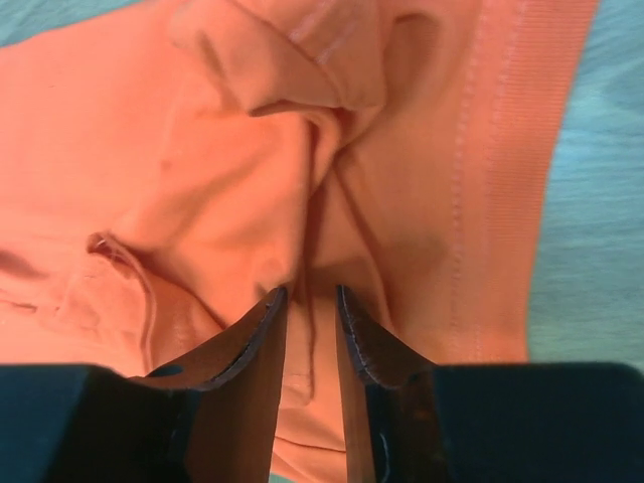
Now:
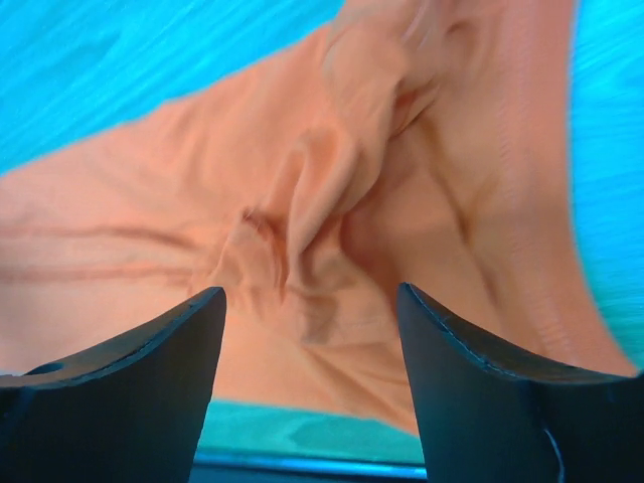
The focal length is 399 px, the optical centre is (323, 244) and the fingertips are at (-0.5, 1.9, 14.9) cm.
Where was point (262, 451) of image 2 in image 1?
out of view
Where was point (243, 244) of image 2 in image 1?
[94, 280]
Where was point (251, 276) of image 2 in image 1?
[111, 318]
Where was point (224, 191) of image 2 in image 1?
[68, 204]
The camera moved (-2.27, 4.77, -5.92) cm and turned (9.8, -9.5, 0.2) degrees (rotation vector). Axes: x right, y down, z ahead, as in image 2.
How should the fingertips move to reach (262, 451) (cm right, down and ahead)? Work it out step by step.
Match in image 1: out of view, so can't triangulate
Depth ≈ 30.1 cm
Right of the camera ≈ -4.7 cm
Down from the camera ≈ 15.8 cm
Offset = (right, down, depth) - fingertips = (-4.7, 15.8, 30.1) - (-0.5, 1.9, 14.9) = (-4.2, 13.9, 15.2) cm
Between the fingers? no
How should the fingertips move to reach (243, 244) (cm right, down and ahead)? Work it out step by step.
Match in image 1: (94, 280)
Lens distortion: small
Corrected for the turn = (94, 280) rotated by (-9.8, 9.5, -0.2) degrees = (170, 346)
Shift in y = 346 - 244 = 102 px
Pixels from centre = 346 - 244 = 102 px
Depth = (focal length × move down - pixels from centre × move ahead) / shift = (399 × 4.77 - 102 × (-5.92)) / 102 = (1903.23 - (-603.84)) / 102 = 2507.07 / 102 = 24.6 cm
Right of the camera = (x - centre x) × depth / focal length = (243 - 323) × 24.6 / 399 = -4.9 cm
Down from the camera = (y - centre y) × depth / focal length = (244 - 244) × 24.6 / 399 = 0.0 cm
Offset = (right, down, depth) - fingertips = (-4.9, 0.0, 24.6) - (-0.5, 1.9, 14.9) = (-4.4, -1.9, 9.7) cm
Between the fingers? no
